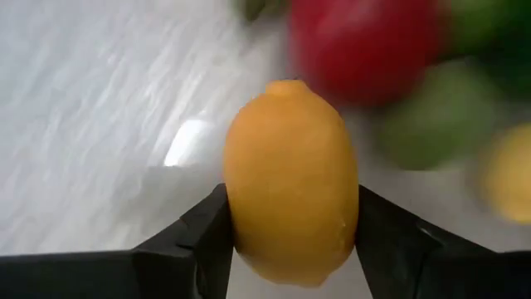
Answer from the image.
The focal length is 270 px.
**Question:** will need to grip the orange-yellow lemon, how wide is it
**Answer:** 4.4 cm

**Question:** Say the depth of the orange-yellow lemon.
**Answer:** 8.3 cm

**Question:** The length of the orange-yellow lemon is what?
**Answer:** 7.2 cm

